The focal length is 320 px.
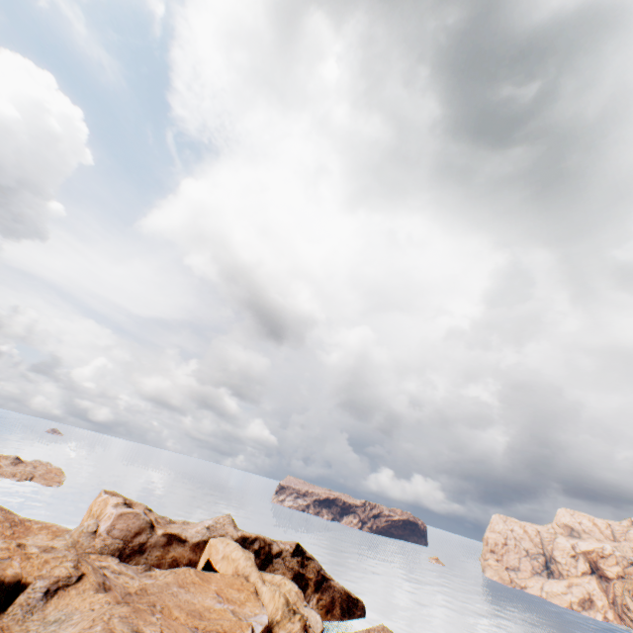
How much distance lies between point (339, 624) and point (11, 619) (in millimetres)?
54760

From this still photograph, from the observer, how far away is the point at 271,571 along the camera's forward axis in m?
54.6

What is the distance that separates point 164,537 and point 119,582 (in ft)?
60.3

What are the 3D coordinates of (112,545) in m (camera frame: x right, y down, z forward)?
(-27.00, 30.27, 41.84)

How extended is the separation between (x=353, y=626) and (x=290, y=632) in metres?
30.1

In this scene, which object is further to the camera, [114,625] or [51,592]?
[51,592]

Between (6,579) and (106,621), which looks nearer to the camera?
(106,621)

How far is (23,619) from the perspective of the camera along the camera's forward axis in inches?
804

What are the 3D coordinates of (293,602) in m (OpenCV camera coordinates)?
(-2.99, 36.89, 40.78)

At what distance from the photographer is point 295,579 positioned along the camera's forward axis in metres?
55.8

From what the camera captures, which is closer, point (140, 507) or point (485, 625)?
point (140, 507)

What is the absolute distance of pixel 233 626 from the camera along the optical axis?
2627cm

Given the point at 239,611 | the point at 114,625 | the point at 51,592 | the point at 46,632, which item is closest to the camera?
the point at 114,625

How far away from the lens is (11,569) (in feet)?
74.1

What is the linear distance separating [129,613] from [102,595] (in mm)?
5220

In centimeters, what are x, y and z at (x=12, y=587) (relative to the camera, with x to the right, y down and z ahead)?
(-2090, 1859, 2175)

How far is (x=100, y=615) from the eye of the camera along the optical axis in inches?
745

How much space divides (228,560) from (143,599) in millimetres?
17667

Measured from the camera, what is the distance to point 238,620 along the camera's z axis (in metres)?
29.2

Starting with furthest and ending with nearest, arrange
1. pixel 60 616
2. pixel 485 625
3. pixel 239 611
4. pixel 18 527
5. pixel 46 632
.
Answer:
1. pixel 485 625
2. pixel 18 527
3. pixel 239 611
4. pixel 60 616
5. pixel 46 632

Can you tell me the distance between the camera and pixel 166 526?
5212 centimetres

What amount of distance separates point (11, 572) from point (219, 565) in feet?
93.0

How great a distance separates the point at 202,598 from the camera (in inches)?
1241
